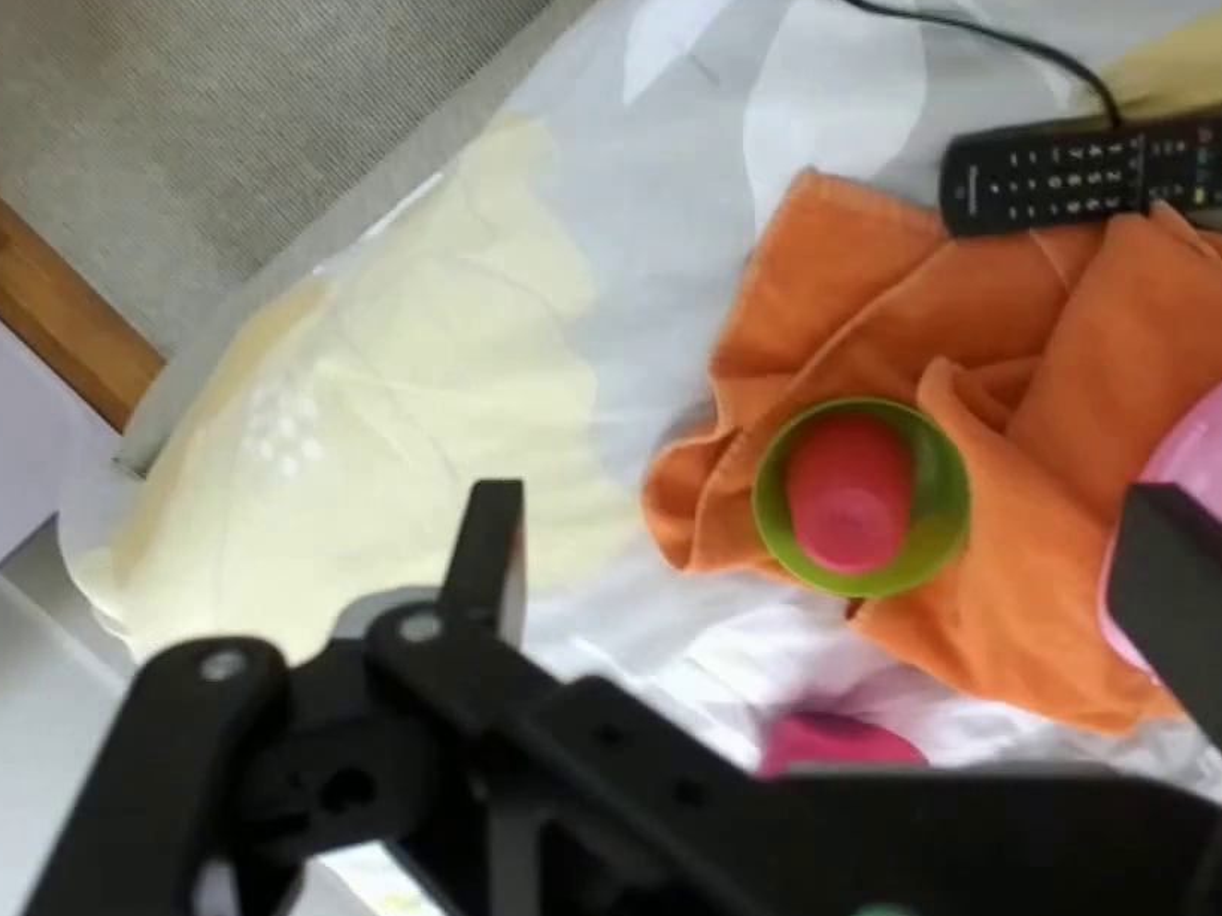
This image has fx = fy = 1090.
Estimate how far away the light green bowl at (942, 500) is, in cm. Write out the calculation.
True size ≈ 11.7 cm
Edges: (860, 397), (860, 600)
Apparent size = 600 − 397 = 203 px
Distance = focal length × true size / apparent size = 1090 × 11.7 / 203 = 62.8 cm
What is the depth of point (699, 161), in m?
0.609
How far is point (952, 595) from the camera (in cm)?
64.1
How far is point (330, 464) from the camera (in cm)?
66.2
